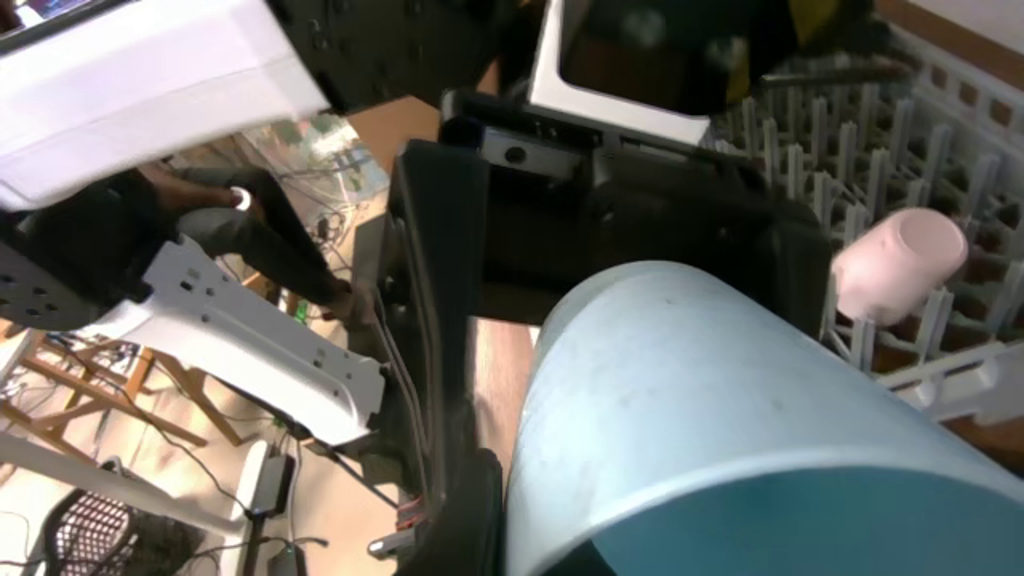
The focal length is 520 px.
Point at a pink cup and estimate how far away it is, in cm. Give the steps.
Position in the image: (908, 255)
Edge pixels: (869, 233), (923, 298)
Apparent size = sqrt((923 - 869)**2 + (298 - 233)**2) = 85 px
Actual size ~ 6.2 cm
Depth = focal length * actual size / apparent size = 520 * 6.2 / 85 = 37.9 cm
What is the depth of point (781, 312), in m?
0.133
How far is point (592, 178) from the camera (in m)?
0.138
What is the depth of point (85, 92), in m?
0.209
